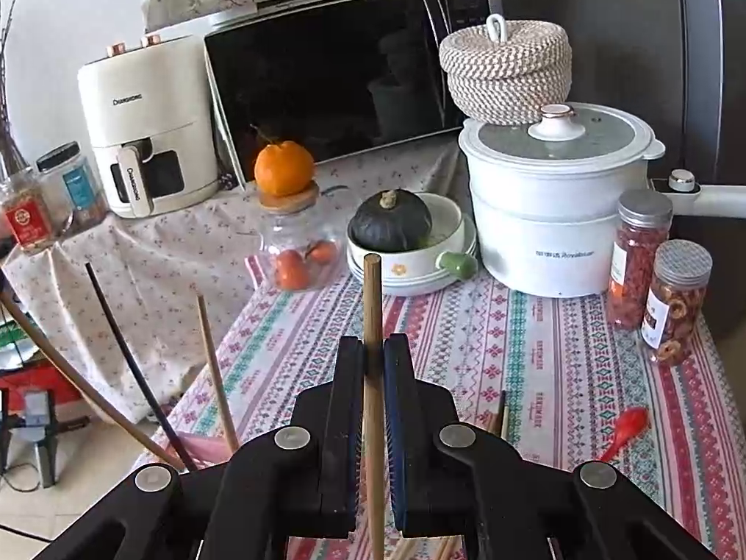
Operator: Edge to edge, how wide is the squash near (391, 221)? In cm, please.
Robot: roughly 10.1 cm
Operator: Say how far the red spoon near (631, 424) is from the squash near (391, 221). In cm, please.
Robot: roughly 34.8 cm
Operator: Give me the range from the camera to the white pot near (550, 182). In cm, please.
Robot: roughly 41.3 cm
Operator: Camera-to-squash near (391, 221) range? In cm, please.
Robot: roughly 54.1 cm
